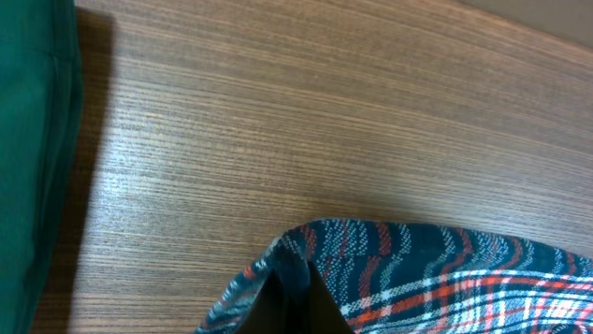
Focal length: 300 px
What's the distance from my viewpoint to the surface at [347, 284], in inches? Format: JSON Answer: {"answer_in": 8.0}
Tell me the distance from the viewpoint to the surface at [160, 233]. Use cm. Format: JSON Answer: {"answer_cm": 18.3}
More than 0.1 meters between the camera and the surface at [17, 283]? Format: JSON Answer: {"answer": true}
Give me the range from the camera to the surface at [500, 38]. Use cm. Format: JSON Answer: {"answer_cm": 24.6}
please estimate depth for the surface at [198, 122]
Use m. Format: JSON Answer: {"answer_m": 0.192}
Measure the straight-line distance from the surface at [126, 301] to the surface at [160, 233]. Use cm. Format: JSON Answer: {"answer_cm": 4.3}
